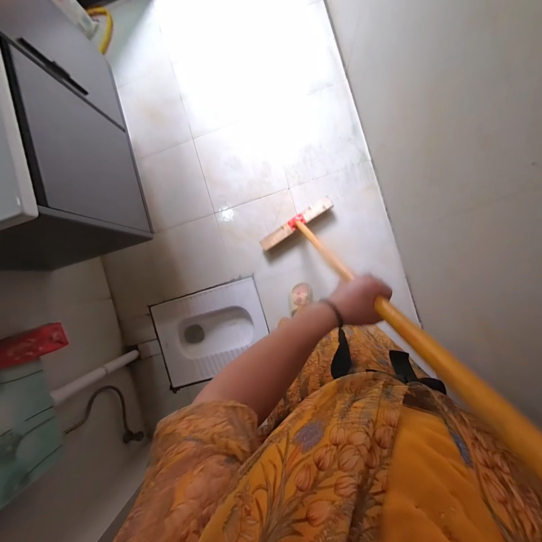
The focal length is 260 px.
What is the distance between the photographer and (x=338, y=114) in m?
1.230

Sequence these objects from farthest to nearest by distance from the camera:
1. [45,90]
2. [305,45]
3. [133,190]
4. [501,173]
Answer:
1. [305,45]
2. [133,190]
3. [45,90]
4. [501,173]

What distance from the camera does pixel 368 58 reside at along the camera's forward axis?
0.975 metres

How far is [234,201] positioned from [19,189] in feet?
2.788

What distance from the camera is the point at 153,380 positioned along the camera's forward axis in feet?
4.455

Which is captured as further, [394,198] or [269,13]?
[269,13]

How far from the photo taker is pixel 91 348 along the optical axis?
4.351 ft

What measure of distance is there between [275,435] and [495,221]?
2.356ft

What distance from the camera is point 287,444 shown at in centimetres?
20.5

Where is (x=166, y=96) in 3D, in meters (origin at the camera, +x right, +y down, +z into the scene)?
(-0.530, -0.886, 1.331)

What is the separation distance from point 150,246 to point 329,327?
1.181m

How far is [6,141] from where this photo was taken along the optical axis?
1.831 ft

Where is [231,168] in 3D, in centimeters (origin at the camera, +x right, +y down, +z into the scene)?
(-20.1, -51.4, 131.7)

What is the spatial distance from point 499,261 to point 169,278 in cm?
130.6

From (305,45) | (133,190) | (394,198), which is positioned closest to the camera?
(133,190)

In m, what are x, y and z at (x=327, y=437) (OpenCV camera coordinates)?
(0.045, 0.133, 0.210)

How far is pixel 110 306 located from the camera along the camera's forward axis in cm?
141.7

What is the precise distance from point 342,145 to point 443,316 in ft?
2.801

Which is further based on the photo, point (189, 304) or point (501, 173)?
point (189, 304)

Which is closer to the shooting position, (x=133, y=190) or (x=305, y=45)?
(x=133, y=190)

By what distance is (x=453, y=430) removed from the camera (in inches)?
8.98

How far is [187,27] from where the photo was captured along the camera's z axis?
1325mm

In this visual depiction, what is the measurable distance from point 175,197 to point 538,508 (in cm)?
145.5
